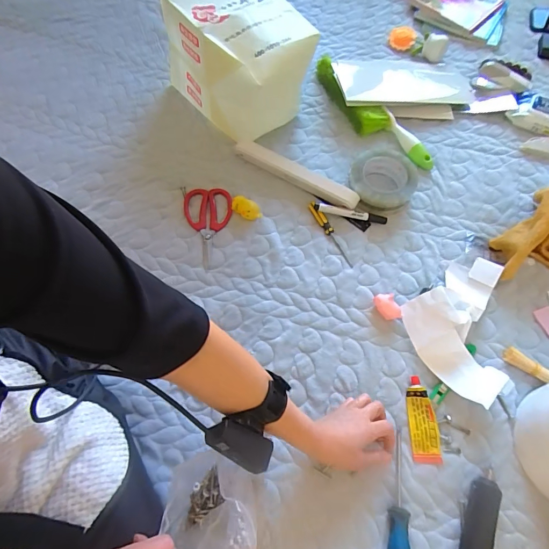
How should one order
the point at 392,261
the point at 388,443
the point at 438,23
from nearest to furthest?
the point at 388,443 → the point at 392,261 → the point at 438,23

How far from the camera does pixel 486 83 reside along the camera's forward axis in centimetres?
82.9

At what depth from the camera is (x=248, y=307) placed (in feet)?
1.970

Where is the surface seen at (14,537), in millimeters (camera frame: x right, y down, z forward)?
(-237, 241, 342)

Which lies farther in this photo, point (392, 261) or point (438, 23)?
point (438, 23)

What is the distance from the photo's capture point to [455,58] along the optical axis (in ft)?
2.868

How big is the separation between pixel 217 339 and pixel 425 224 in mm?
489

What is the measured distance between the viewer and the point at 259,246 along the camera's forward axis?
2.119 feet

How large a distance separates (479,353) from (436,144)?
431mm

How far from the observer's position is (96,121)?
741 mm

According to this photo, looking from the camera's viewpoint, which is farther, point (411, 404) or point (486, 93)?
point (486, 93)

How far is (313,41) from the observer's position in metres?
0.636

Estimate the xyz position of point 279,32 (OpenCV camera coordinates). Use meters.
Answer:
(0.008, -0.411, 0.635)

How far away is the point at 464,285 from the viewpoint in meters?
0.628

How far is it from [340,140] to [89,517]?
71.5 cm

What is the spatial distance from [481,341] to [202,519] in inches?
18.63

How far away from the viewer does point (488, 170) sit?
29.07 inches

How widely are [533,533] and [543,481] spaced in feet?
0.217

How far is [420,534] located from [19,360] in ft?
1.665

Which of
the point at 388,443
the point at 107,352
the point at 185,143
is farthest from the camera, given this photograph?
the point at 185,143

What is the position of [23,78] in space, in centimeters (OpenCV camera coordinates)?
(-52.8, -41.3, 78.8)

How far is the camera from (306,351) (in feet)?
1.897

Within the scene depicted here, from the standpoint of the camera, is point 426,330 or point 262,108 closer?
point 426,330
